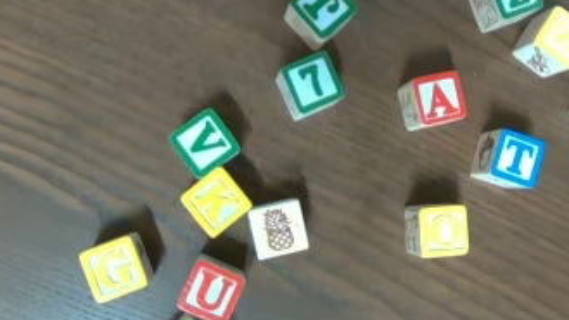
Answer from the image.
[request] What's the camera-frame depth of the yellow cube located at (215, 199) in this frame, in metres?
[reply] 0.320 m
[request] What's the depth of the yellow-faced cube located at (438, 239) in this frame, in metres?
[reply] 0.338 m
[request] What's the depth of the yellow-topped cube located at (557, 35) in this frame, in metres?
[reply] 0.350 m
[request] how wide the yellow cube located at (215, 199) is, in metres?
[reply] 0.030 m
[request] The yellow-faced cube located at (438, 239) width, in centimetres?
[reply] 3.7 cm
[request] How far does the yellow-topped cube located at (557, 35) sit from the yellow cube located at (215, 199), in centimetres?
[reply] 23.4 cm
